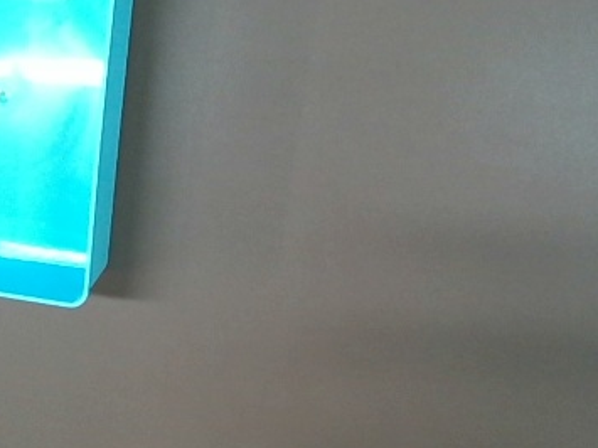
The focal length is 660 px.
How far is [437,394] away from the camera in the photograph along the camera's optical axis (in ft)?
2.09

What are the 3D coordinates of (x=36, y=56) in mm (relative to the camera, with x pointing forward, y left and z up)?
(586, 239, 152)

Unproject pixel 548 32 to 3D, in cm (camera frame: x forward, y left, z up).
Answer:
(60.2, -21.5, 16.5)

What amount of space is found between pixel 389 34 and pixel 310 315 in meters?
0.26

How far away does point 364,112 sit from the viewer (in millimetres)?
603

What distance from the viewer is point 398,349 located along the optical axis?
2.069 ft

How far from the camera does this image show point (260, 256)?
61.4cm

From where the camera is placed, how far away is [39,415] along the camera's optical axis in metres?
0.62

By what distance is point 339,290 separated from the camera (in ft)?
2.04

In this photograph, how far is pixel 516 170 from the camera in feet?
2.02

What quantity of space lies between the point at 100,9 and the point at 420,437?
50.3 cm

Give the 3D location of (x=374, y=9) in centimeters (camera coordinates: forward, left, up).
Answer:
(59.3, -6.5, 18.6)

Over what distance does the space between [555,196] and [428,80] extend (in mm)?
157

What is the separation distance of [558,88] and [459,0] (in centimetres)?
11.7

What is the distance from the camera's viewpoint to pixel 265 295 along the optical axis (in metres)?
0.62

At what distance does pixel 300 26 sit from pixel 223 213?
179 mm

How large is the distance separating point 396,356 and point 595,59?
0.32 metres

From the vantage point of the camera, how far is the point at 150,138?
59.8cm
